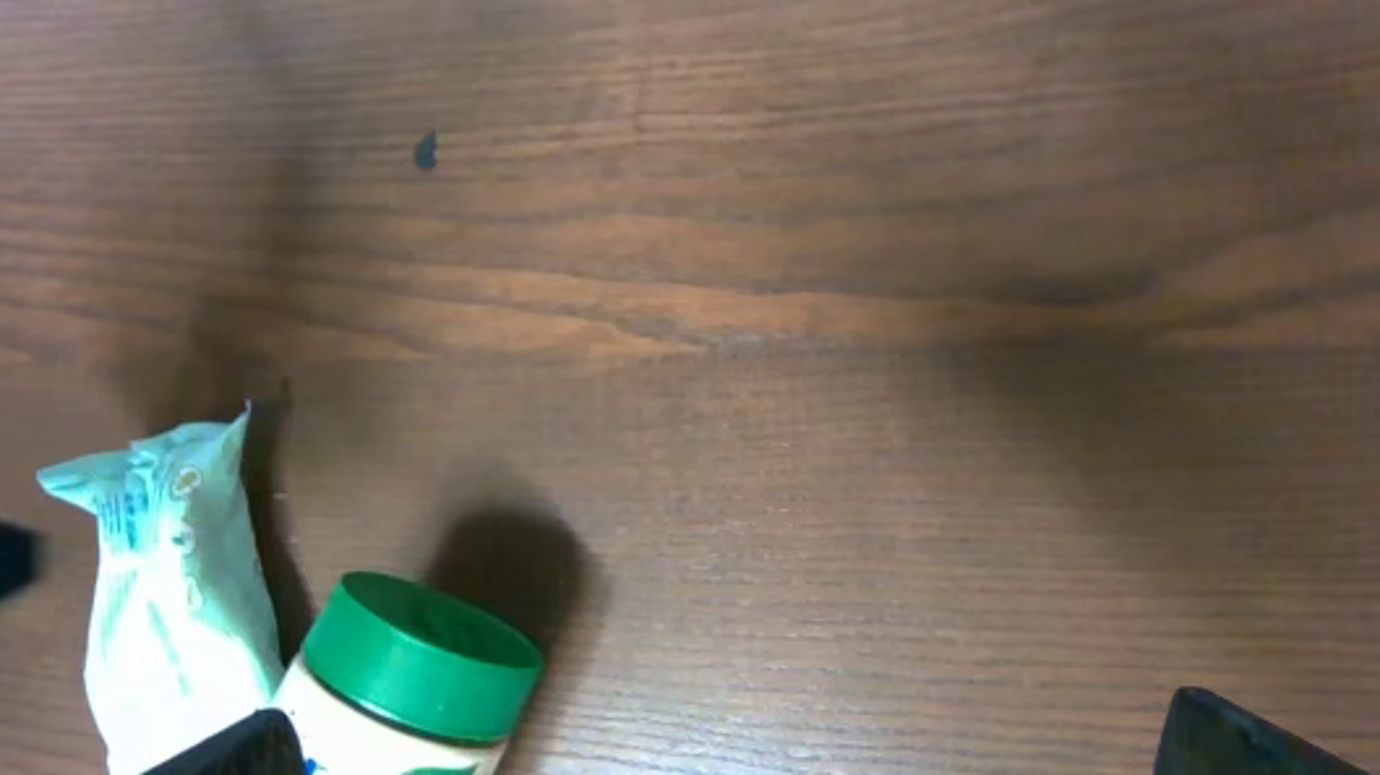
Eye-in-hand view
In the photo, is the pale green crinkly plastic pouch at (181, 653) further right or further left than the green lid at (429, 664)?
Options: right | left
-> left
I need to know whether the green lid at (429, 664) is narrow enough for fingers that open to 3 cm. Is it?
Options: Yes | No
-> No
